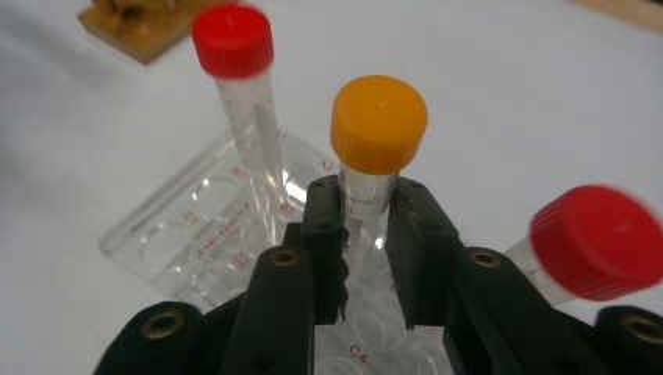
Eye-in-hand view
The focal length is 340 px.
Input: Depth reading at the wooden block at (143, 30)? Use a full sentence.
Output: The camera is separated from the wooden block at (143, 30) by 25.1 cm.
